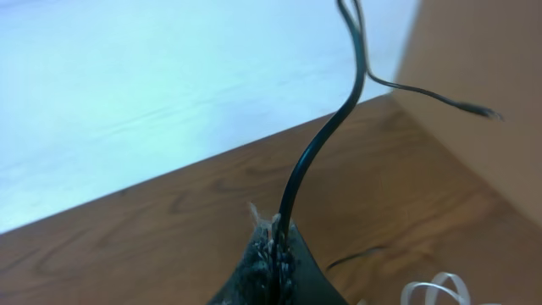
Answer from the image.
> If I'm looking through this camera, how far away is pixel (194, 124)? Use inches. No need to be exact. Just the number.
21
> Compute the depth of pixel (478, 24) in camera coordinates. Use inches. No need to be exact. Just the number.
17
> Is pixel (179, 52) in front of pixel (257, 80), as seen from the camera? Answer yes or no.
Yes.
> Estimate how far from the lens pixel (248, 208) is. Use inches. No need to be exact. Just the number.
20
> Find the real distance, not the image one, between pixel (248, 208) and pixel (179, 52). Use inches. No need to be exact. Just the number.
12
